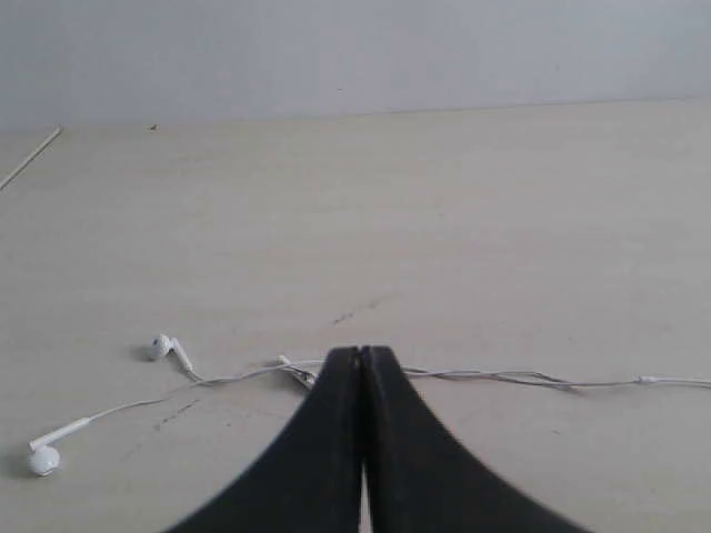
What's the horizontal offset of the earbud at pixel (163, 344) from the tool tip in this view, in cm?
12.7 centimetres to the left
How far does the hand have to reach forward to get level with the earbud at pixel (163, 344), in cm?
21.4 centimetres
